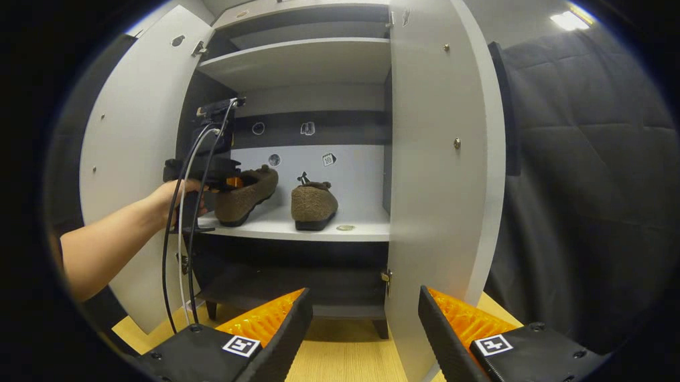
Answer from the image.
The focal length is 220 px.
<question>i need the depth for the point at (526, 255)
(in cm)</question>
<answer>62 cm</answer>
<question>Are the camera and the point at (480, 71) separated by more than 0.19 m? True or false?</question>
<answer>False</answer>
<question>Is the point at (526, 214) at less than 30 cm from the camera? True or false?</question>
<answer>False</answer>
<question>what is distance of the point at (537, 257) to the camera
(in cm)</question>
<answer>56 cm</answer>
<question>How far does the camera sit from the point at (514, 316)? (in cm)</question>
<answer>56 cm</answer>
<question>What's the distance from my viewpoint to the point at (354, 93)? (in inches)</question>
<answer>24 in</answer>
